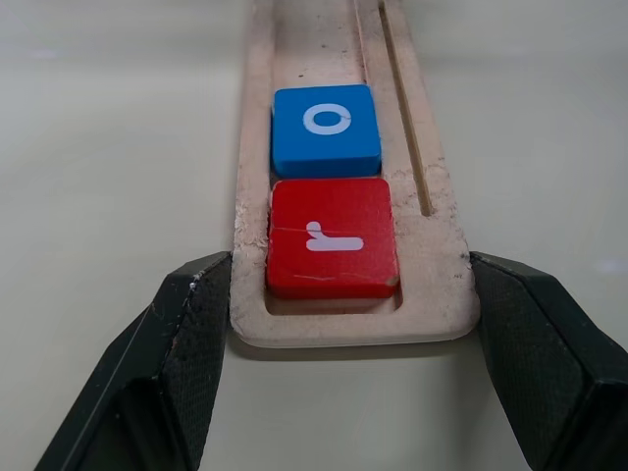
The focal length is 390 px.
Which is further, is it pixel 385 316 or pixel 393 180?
pixel 393 180

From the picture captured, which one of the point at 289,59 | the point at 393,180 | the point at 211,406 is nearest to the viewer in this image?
the point at 211,406

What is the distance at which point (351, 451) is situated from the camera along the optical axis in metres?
0.08

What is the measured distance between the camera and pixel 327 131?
0.11 meters

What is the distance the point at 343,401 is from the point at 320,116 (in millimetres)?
79

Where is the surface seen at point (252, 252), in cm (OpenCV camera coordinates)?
(-1.5, 0.4, 9.9)

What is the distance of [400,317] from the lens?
8.9 cm

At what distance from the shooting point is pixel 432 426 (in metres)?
0.09

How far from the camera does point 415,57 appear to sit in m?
0.14

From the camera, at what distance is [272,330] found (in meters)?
0.09

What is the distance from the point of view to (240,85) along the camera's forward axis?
0.14 metres

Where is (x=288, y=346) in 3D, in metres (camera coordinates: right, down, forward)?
(-0.005, 0.025, 0.090)

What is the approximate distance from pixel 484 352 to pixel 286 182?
0.07 meters

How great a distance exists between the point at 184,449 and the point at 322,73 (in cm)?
12.5

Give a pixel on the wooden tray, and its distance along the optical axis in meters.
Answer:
(432, 195), 0.107 meters

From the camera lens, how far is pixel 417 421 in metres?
0.09
